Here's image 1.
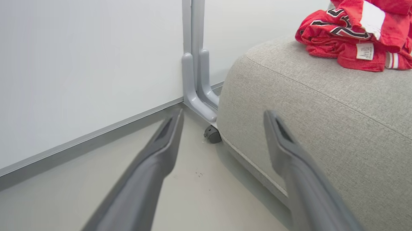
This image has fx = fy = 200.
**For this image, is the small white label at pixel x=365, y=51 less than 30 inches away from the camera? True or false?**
True.

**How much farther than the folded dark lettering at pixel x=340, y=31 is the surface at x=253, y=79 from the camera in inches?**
Approx. 3.4 inches.

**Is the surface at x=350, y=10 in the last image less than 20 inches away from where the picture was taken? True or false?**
True.

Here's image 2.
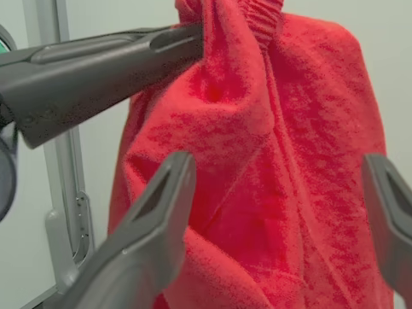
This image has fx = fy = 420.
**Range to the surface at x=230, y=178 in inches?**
Approx. 5.6 inches.

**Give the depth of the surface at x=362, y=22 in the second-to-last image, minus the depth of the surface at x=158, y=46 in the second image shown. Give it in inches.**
4.3 inches.

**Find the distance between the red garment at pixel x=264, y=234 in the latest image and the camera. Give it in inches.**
Approx. 5.9 inches.

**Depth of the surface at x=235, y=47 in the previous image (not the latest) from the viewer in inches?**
Approx. 29.8 inches.

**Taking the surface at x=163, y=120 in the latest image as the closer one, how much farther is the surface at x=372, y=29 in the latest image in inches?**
Approx. 18.3 inches.

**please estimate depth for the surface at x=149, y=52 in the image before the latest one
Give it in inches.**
Approx. 21.5 inches.

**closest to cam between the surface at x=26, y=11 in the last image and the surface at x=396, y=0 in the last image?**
The surface at x=396, y=0 in the last image.

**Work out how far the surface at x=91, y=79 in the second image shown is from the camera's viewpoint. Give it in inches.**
Approx. 6.0 inches.

